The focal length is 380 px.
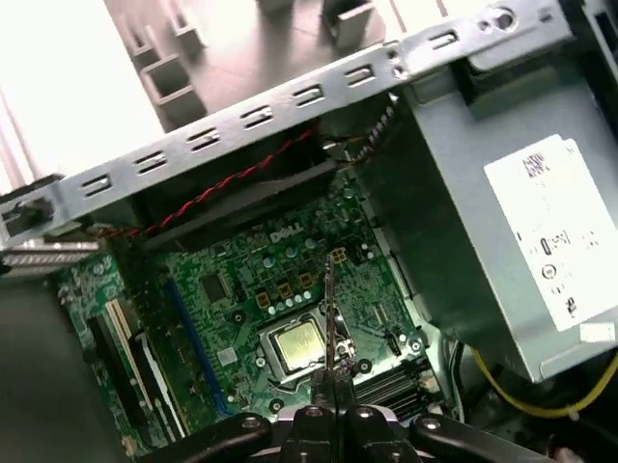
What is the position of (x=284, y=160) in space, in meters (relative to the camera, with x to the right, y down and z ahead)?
(-0.010, -0.032, 0.161)

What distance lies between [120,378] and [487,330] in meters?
0.26

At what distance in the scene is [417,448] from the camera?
109mm

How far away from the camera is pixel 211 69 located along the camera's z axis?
12.35 inches

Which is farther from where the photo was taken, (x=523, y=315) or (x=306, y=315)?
(x=306, y=315)

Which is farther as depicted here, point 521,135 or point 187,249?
point 187,249

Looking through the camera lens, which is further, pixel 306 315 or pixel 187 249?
pixel 306 315

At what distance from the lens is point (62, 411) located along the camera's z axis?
0.821 feet

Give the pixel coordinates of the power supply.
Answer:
(511, 211)

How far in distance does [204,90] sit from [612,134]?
0.27 meters

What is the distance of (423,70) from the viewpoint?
0.499ft

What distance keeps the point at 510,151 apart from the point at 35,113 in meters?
0.35

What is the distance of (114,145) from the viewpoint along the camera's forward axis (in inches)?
12.37

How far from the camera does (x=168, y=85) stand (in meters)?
0.29

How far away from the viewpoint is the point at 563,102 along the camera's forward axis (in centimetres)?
16.6

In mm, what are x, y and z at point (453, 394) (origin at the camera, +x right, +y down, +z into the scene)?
(117, 127, 305)

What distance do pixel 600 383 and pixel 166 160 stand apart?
27.8 centimetres

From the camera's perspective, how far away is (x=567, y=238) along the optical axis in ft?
0.54
